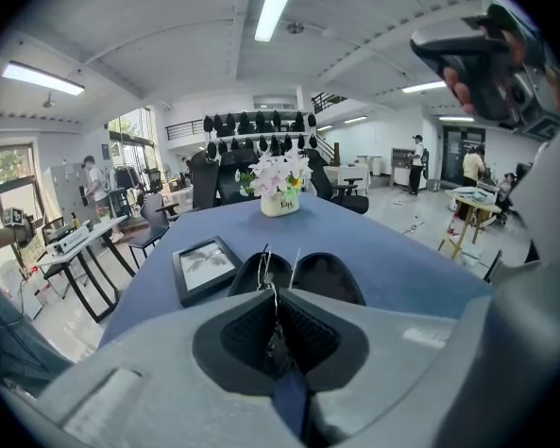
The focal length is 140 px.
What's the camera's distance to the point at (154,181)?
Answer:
Approximately 367 centimetres
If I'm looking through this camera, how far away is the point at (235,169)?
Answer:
Approximately 119 centimetres
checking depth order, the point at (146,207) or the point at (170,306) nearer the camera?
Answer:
The point at (170,306)
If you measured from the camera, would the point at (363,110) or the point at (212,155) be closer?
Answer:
The point at (212,155)
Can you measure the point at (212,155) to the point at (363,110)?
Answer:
Approximately 521 centimetres
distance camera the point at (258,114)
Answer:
Approximately 202 centimetres
